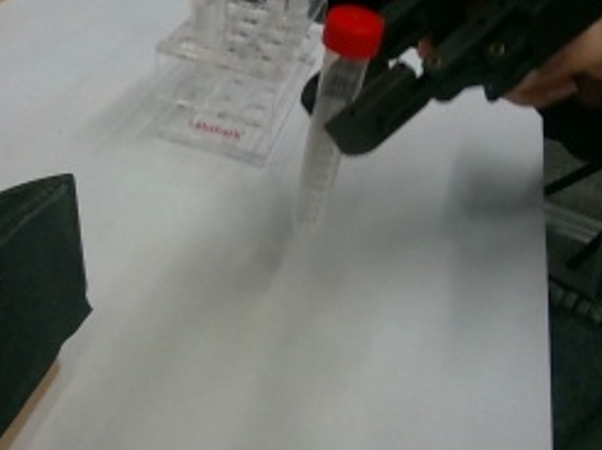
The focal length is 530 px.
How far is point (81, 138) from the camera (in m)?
0.37
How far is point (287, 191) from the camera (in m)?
0.35
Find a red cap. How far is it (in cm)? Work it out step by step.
Location: (351, 35)
Opposite edges: (324, 31), (382, 31)
Apparent size = 382 − 324 = 58 px
Real size ≈ 2.1 cm
Distance from the camera = focal length × real size ÷ apparent size = 530 × 2.1 ÷ 58 = 19.2 cm
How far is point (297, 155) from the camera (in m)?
0.38
